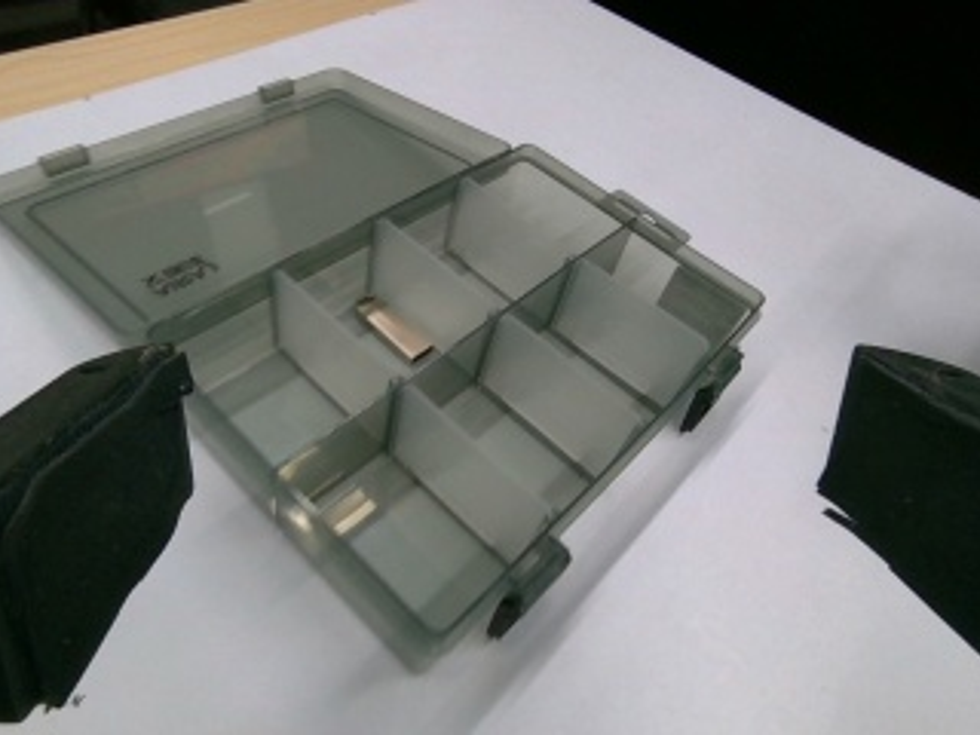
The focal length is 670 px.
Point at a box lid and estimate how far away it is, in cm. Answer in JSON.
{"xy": [160, 212], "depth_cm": 28.5}
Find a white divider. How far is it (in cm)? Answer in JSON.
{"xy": [653, 350], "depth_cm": 25.8}
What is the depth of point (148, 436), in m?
0.08
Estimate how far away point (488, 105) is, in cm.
40.8
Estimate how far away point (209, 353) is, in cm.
24.9
